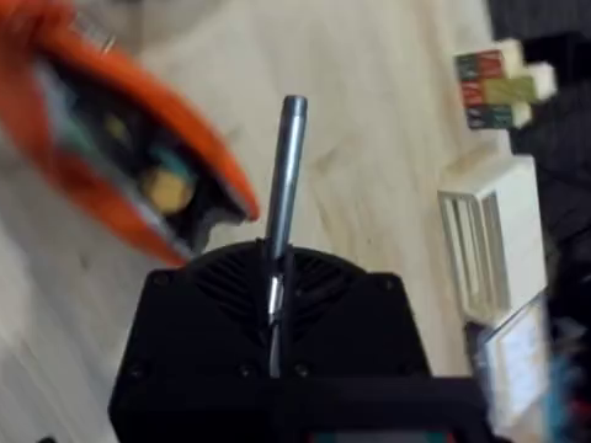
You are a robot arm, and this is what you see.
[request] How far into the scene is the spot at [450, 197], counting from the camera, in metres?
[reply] Roughly 0.537 m.
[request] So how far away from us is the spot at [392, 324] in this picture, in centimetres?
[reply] Close to 13.5 cm.
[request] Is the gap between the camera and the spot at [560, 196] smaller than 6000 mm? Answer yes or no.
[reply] yes
